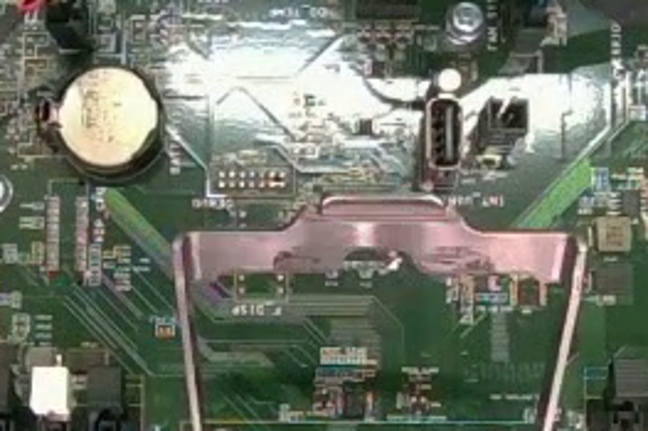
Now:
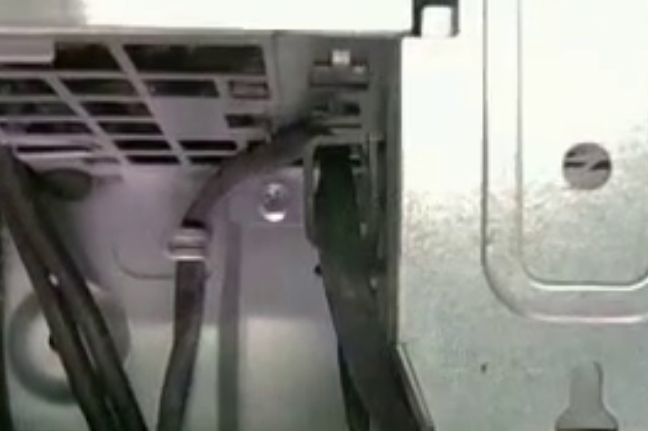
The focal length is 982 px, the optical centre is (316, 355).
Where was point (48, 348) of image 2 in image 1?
out of view
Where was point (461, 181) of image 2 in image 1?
out of view
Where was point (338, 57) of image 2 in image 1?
out of view
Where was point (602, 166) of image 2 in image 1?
out of view
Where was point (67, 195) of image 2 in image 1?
out of view
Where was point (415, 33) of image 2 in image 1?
out of view
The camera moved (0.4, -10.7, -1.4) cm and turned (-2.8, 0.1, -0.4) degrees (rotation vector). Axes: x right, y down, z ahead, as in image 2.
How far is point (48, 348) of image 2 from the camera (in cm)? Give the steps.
In image 1: out of view, so can't triangulate
Depth by eye ≈ 22.2 cm
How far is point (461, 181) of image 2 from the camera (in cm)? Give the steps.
In image 1: out of view, so can't triangulate
Depth by eye ≈ 12.6 cm
